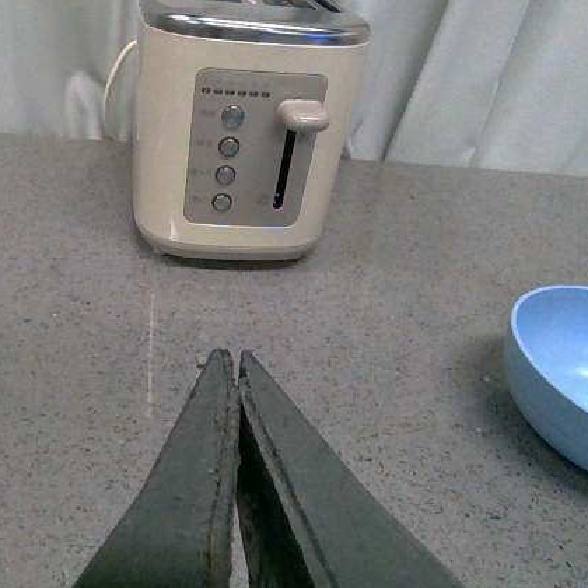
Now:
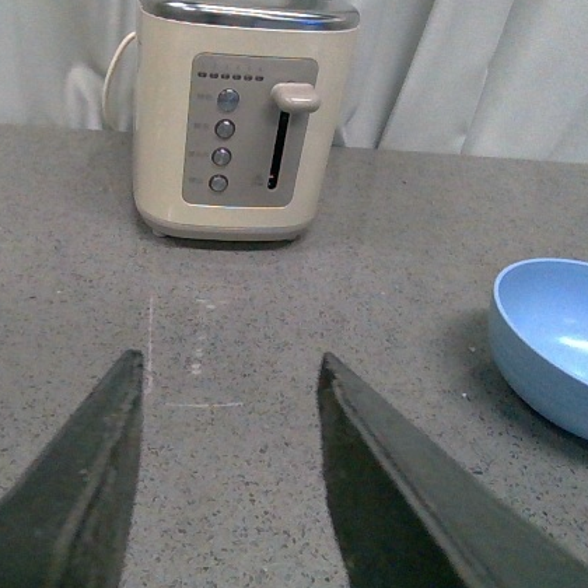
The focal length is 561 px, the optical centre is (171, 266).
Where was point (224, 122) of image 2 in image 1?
[228, 139]
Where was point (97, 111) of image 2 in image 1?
[97, 120]
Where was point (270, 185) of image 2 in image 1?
[276, 204]
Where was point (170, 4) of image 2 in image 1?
[172, 17]
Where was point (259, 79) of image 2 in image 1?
[265, 95]
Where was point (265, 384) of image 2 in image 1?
hidden
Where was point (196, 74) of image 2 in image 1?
[200, 90]
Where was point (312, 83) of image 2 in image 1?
[321, 100]
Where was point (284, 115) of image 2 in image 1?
[291, 133]
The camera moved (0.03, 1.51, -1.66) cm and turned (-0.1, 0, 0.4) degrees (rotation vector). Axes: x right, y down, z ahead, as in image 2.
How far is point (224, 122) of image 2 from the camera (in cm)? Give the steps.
Match in image 1: (228, 139)
Lens distortion: small
Corrected for the turn = (228, 139) rotated by (0.1, 0, -0.4) degrees = (227, 138)
Disparity in y = 138 - 122 = 16 px
Pixels from centre = 138 - 266 = -128 px
Depth = (focal length * move down - pixels from centre * move ahead) / disparity = (561 * 1.51 - (-128) * (-1.66)) / 16 = (847.11 - 212.48) / 16 = 634.63 / 16 = 39.7 cm
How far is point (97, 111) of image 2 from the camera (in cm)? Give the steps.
Match in image 1: (97, 120)
Lens distortion: small
Corrected for the turn = (97, 120) rotated by (0.1, 0, -0.4) degrees = (96, 119)
Disparity in y = 119 - 111 = 8 px, too small to triangulate
Estimated depth: about 68.7 cm
